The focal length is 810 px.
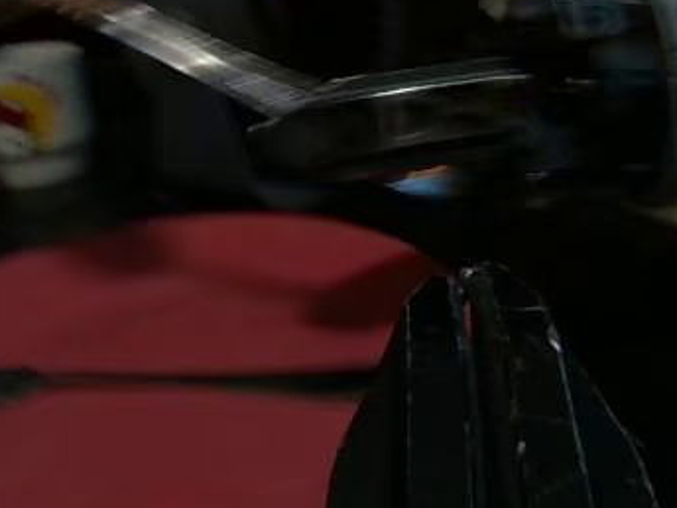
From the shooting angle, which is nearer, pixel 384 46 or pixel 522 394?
pixel 522 394

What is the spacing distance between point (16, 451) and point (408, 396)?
0.653 feet

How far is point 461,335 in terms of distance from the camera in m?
0.09

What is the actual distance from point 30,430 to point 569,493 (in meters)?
0.22

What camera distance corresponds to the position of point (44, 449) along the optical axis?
24.7 cm

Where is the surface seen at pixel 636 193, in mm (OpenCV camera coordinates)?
(75, -15, 194)

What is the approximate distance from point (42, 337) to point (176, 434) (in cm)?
8.2

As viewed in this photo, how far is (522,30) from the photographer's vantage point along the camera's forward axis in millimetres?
195

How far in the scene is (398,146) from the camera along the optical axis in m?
0.20

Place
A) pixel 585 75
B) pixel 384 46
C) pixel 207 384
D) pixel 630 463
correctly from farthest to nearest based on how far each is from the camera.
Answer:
1. pixel 384 46
2. pixel 207 384
3. pixel 585 75
4. pixel 630 463

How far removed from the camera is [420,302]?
9.6 cm

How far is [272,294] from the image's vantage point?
312 mm

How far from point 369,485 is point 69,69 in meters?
0.50

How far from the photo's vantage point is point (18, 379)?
27.8cm

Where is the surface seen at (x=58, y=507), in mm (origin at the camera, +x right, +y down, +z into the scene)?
(-75, 67, 226)

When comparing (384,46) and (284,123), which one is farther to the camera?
(384,46)

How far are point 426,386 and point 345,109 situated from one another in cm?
13.2

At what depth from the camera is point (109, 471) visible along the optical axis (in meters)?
0.24

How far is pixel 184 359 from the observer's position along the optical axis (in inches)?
11.11

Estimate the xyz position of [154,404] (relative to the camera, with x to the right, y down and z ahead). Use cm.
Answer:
(-5.7, 4.7, 26.1)

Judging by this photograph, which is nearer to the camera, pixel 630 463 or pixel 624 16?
pixel 630 463

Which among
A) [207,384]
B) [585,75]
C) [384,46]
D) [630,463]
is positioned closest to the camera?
[630,463]

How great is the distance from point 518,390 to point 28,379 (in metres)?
0.23
